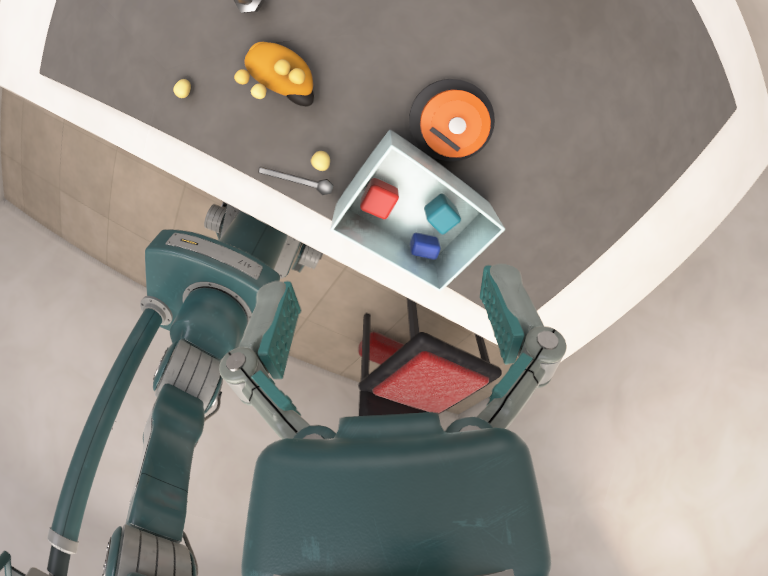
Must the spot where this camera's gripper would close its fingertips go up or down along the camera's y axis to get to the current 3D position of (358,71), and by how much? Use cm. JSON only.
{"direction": "up", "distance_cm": 31.7}

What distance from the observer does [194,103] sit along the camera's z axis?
0.408m

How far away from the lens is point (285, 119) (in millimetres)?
445

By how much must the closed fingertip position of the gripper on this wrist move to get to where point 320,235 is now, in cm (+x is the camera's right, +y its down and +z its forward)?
(-12.4, -10.1, 48.8)

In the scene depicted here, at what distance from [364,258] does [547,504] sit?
6.722ft

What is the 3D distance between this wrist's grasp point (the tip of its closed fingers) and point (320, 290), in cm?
162.0

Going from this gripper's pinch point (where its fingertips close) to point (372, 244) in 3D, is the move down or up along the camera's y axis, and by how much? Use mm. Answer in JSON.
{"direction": "up", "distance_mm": 69}

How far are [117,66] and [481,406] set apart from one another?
2.896 metres

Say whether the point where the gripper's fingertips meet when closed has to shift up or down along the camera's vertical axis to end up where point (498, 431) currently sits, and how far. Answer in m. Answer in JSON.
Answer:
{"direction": "down", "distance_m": 0.029}

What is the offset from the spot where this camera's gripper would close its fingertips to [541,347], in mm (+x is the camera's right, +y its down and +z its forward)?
(43, 17, -38)

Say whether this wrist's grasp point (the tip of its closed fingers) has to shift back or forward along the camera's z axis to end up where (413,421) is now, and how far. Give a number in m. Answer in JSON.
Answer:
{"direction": "back", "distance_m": 0.057}

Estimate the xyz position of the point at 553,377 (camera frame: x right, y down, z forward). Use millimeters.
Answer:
(1225, 647, 2055)

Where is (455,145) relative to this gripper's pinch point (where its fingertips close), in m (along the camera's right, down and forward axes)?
(0.105, -0.212, 0.322)

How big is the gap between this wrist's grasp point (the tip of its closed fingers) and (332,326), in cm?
181.4

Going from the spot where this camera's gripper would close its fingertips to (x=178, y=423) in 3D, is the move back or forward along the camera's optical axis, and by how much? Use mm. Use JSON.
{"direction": "forward", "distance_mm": 242}

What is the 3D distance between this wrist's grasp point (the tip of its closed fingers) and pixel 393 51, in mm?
429

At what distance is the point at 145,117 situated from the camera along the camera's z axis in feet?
1.339

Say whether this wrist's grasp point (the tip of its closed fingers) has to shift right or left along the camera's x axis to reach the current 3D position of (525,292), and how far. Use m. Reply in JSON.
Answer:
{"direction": "right", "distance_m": 0.046}

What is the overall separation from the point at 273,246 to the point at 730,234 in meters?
2.480

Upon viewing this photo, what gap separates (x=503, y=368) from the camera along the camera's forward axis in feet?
7.314
